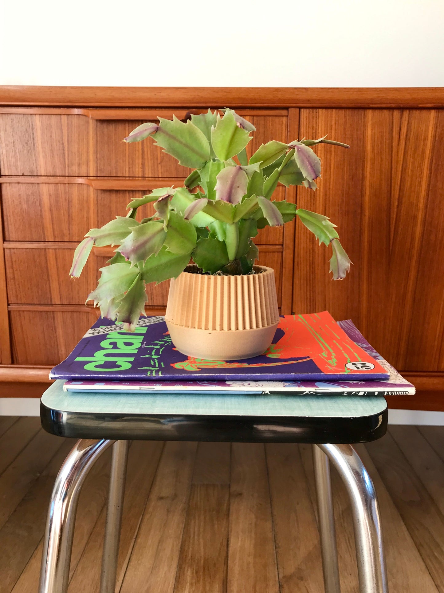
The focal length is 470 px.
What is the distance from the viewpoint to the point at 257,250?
55cm

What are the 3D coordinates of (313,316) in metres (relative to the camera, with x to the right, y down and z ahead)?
(0.13, 0.03, 0.65)

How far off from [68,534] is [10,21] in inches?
57.0

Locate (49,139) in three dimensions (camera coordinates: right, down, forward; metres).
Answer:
(-0.38, -0.35, 1.04)

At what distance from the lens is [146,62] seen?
54.1 inches

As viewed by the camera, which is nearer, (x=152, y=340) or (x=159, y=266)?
(x=159, y=266)

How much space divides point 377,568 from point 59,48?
1479 mm

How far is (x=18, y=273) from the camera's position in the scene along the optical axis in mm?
1104

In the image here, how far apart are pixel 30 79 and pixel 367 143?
3.24 feet

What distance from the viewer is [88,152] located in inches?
41.0

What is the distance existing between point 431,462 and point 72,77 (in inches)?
57.4

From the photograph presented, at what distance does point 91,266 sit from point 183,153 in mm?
695

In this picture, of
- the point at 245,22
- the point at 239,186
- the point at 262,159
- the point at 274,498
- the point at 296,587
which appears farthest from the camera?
the point at 245,22

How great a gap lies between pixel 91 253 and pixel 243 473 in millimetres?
637

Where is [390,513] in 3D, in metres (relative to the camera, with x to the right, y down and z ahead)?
(0.36, 0.46, 0.99)

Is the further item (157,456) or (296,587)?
(157,456)

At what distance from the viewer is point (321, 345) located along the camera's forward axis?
53 centimetres

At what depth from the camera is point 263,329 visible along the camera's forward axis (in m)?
0.48

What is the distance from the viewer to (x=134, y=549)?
2.89 feet

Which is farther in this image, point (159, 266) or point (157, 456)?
point (157, 456)

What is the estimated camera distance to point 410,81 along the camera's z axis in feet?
4.41

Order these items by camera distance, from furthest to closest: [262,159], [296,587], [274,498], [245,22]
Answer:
[245,22] > [274,498] > [296,587] > [262,159]

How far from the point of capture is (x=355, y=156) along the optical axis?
103 cm
